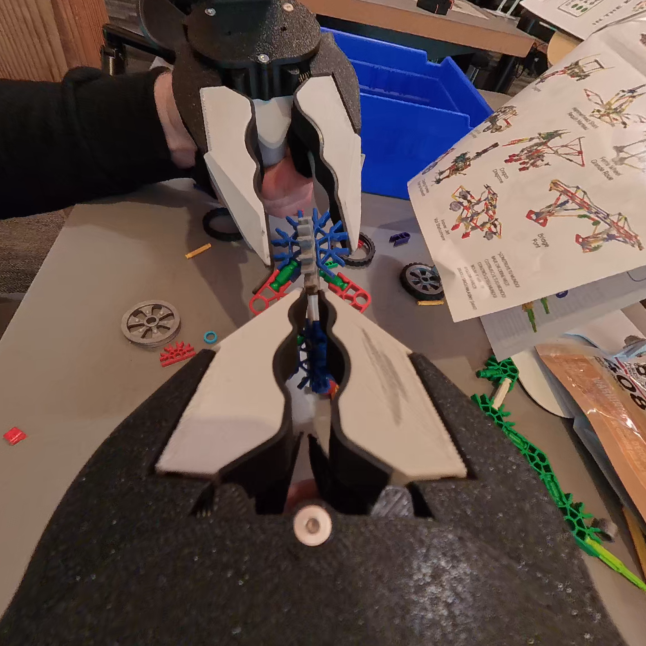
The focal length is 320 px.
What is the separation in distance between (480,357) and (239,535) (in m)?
0.264

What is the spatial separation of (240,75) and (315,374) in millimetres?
165

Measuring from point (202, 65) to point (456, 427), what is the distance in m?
0.210

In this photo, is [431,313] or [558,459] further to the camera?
[431,313]

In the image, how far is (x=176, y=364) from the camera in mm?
213

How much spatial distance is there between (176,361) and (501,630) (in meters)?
0.212

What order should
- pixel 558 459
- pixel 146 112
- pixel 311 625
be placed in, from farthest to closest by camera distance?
1. pixel 146 112
2. pixel 558 459
3. pixel 311 625

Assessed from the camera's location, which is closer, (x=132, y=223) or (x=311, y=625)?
(x=311, y=625)

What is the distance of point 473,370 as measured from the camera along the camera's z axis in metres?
0.260

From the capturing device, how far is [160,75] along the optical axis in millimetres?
251

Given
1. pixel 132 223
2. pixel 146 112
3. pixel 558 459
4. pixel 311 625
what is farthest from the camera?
pixel 132 223

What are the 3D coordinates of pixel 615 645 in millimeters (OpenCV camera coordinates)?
(40, 44, 44)

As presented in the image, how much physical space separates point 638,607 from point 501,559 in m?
0.235

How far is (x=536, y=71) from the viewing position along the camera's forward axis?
2115mm

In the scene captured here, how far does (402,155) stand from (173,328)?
0.974 feet

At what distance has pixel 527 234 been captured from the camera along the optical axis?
176 millimetres

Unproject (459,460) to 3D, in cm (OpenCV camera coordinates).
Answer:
(2.8, 2.9, 6.7)

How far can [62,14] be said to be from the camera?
1.633 feet

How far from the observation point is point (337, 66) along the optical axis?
17.7 cm

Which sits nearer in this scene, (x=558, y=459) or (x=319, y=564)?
(x=319, y=564)

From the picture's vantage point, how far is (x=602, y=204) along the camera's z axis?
0.162 metres

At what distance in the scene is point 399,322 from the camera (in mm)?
276

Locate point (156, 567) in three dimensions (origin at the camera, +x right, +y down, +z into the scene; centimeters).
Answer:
(-2.5, 3.6, 4.5)
